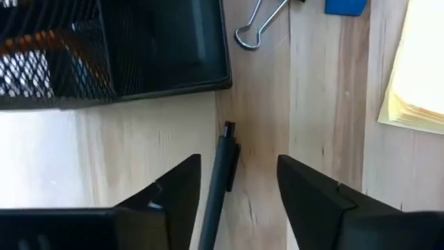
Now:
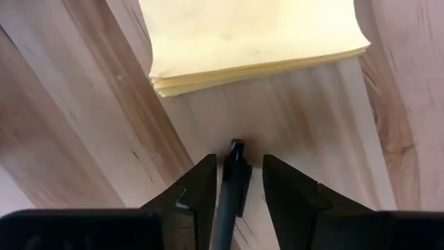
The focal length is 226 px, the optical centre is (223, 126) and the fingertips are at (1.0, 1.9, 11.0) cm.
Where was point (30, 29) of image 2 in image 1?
[307, 35]
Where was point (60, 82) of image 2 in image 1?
[303, 78]
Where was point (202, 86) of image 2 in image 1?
[411, 124]
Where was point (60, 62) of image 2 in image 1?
[312, 65]
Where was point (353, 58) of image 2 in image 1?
out of view
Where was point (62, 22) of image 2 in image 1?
[331, 41]
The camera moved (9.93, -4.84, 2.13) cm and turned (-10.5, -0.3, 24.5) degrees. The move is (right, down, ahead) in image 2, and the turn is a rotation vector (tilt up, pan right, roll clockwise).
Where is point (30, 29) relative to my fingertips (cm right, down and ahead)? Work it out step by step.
Same point in image 1: (307, 35)
Lens distortion: small
With the camera's turn undone = (307, 35) rotated by (10.5, 0.3, -24.5) degrees = (258, -48)
Disparity in x = 258 - 30 = 228 px
Pixels from centre = 258 - 223 = 35 px
Depth = (focal length * move right - pixels from centre * move ahead) / disparity = (226 * 9.93 - 35 * 2.13) / 228 = (2244.18 - 74.55) / 228 = 2169.63 / 228 = 9.5 cm
Right of the camera ≈ -8.3 cm
Down from the camera ≈ -4.2 cm
Offset = (right, down, depth) - fingertips = (-8.3, -4.2, 9.5) - (1.0, 1.9, 11.0) = (-9.3, -6.1, -1.5) cm
Would closing now pinch that exact spot? no
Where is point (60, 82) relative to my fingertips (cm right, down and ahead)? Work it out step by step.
Same point in image 1: (303, 78)
Lens distortion: small
With the camera's turn undone = (303, 78) rotated by (10.5, 0.3, -24.5) degrees = (272, 1)
Disparity in x = 272 - 60 = 212 px
Pixels from centre = 272 - 223 = 49 px
Depth = (focal length * move right - pixels from centre * move ahead) / disparity = (226 * 9.93 - 49 * 2.13) / 212 = (2244.18 - 104.37) / 212 = 2139.81 / 212 = 10.1 cm
Right of the camera = (x - centre x) * depth / focal length = (60 - 223) * 10.1 / 226 = -7.3 cm
Down from the camera = (y - centre y) * depth / focal length = (82 - 126) * 10.1 / 226 = -2.0 cm
Offset = (right, down, depth) - fingertips = (-7.3, -2.0, 10.1) - (1.0, 1.9, 11.0) = (-8.3, -3.9, -0.9) cm
Would closing now pinch that exact spot? no
